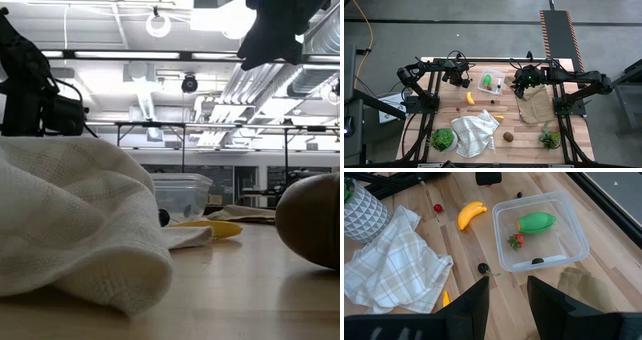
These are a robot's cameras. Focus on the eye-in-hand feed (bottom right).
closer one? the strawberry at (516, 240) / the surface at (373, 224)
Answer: the strawberry at (516, 240)
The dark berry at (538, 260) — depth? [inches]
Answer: 13 inches
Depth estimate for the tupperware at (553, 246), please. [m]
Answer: 0.36 meters
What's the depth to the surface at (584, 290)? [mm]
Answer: 304 millimeters
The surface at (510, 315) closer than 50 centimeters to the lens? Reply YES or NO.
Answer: YES
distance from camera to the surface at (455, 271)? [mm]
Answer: 372 millimeters
